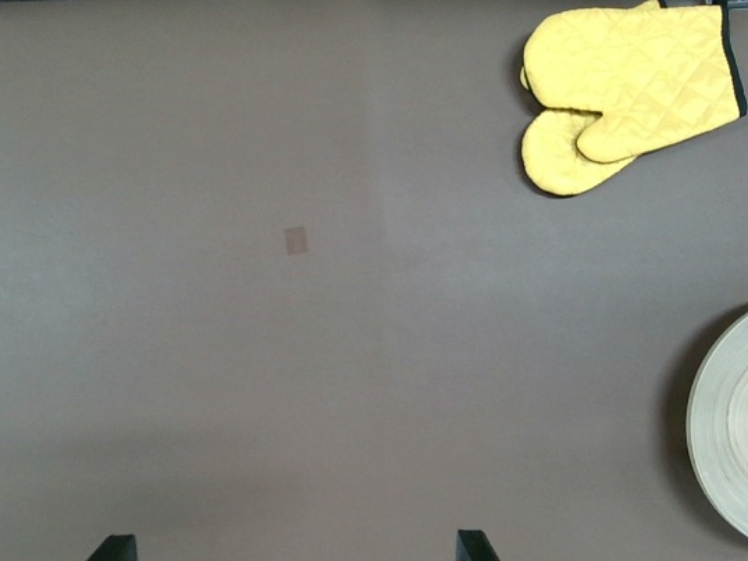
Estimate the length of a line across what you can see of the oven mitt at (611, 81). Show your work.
Real span ~ 21.8 cm
Opposite edges: (537, 97), (731, 57)
Apparent span = sqrt((731 - 537)**2 + (97 - 57)**2) = 198 px
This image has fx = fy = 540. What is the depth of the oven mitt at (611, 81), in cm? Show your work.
Distance from the camera = focal length * real span / apparent span = 540 * 21.8 / 198 = 59.5 cm
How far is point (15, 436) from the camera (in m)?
0.611
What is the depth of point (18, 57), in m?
0.600
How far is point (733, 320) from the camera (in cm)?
61.3
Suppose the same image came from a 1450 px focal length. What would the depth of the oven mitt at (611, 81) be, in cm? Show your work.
Distance from the camera = focal length * real span / apparent span = 1450 * 21.8 / 198 = 159.6 cm
